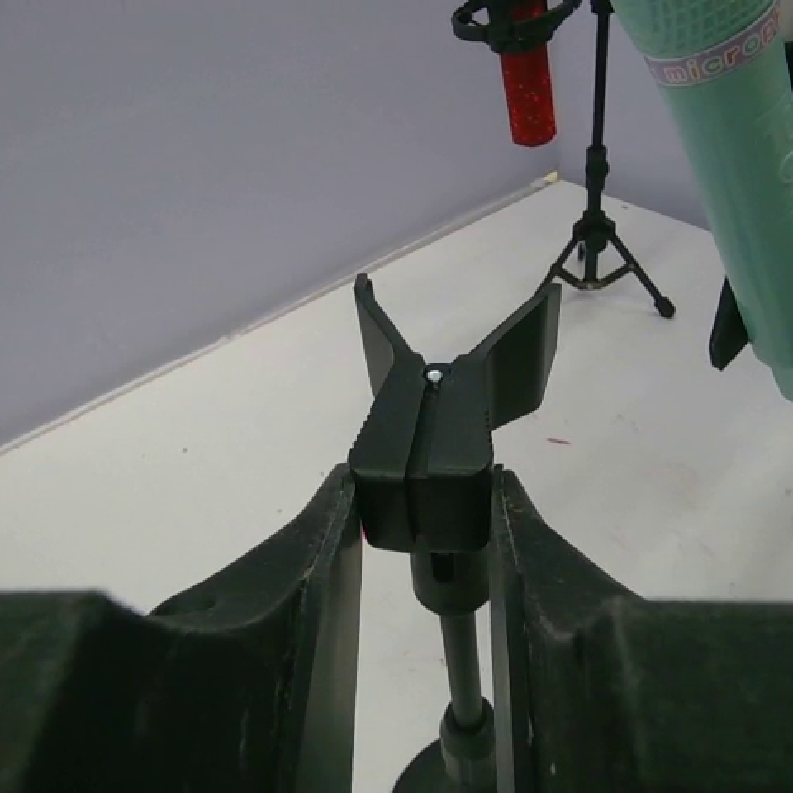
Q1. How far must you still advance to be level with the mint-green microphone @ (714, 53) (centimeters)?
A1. 10.2 centimeters

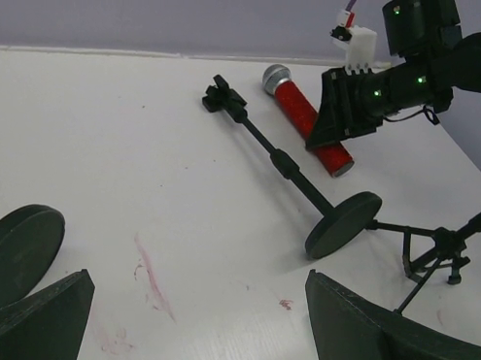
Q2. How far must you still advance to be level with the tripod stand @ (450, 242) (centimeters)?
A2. 20.4 centimeters

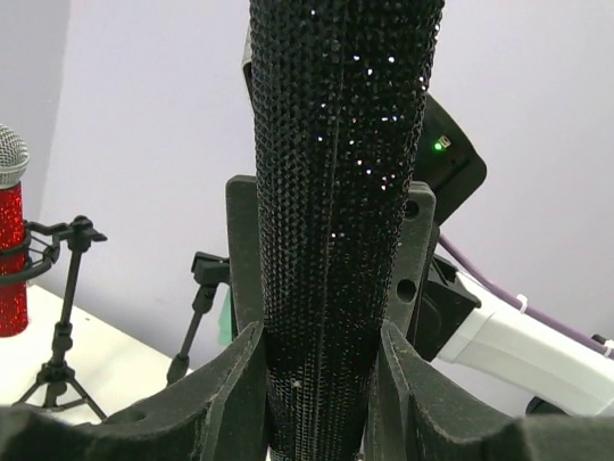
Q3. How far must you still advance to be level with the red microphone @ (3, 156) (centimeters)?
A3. 23.6 centimeters

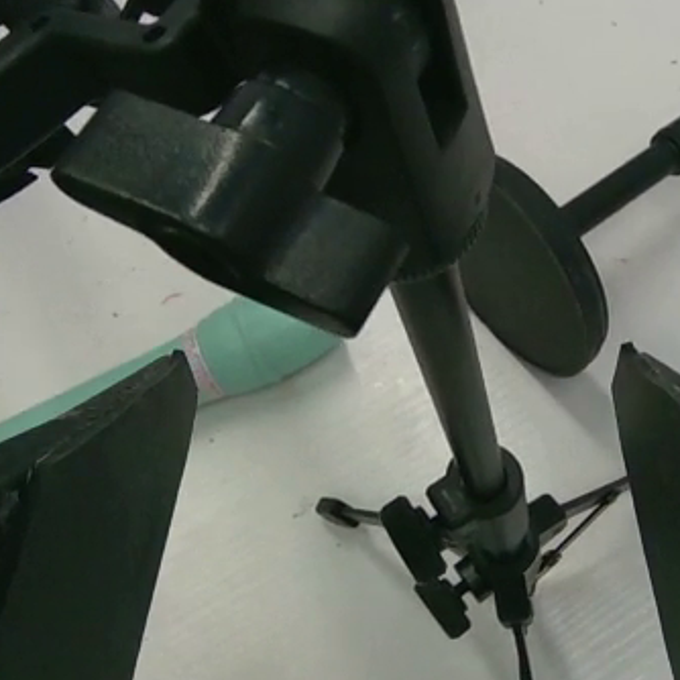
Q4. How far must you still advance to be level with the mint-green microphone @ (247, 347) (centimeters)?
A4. 12.9 centimeters

